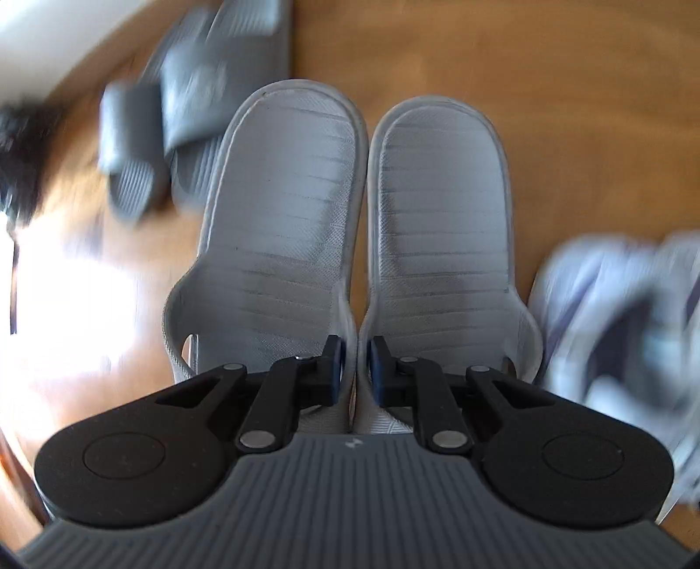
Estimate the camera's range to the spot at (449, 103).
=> Roughly 0.104 meters.
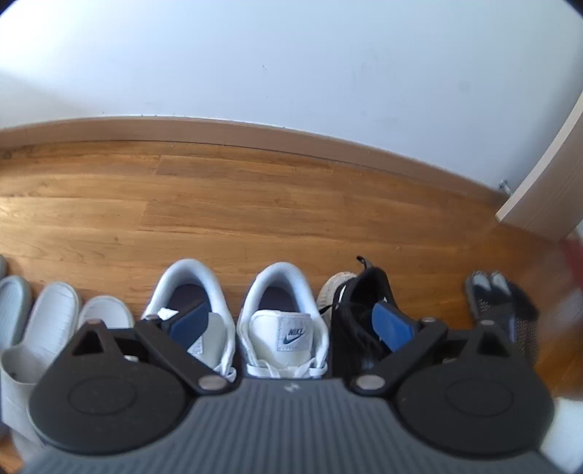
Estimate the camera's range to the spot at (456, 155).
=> Roughly 0.611 meters.
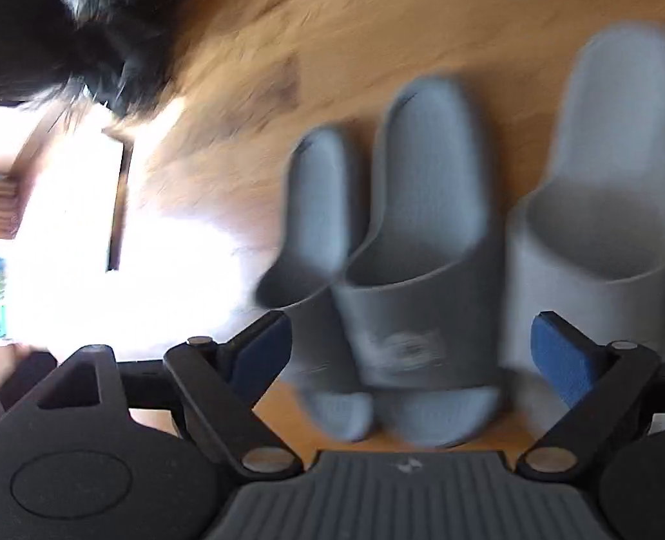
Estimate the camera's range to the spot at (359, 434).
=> Roughly 0.312 meters.
